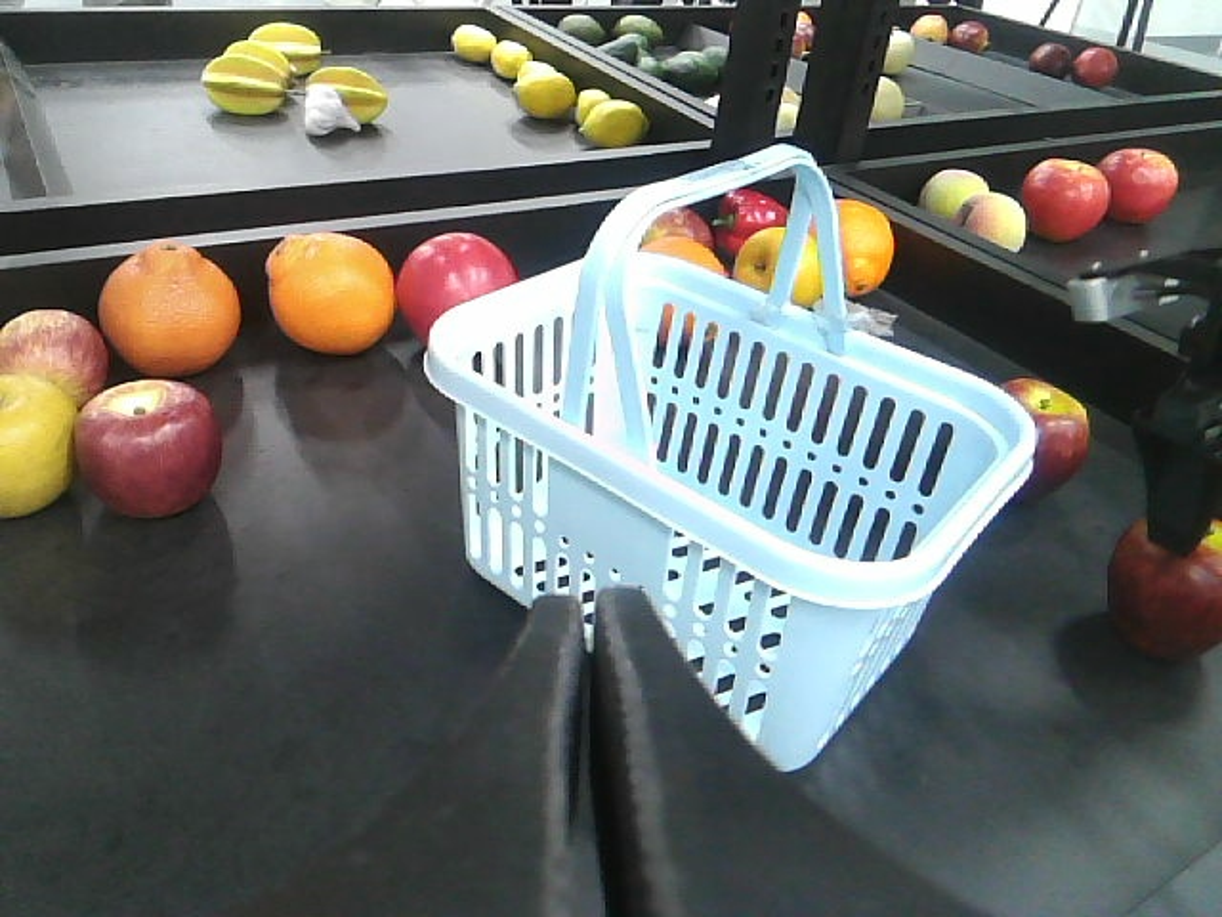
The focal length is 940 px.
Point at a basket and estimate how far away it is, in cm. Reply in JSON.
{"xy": [690, 438], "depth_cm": 64.3}
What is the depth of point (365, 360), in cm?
74.9
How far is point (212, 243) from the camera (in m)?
0.733
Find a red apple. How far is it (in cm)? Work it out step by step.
Location: (1066, 195)
Endpoints: (1064, 159), (1064, 239)
Span in the image = 239 - 159 = 80 px
True span ≈ 9.2 cm
Distance = focal length · true span / span in the image = 940 · 9.2 / 80 = 108.1 cm
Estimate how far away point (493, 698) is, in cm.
8.9
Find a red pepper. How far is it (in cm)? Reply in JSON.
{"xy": [749, 211], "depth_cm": 93.9}
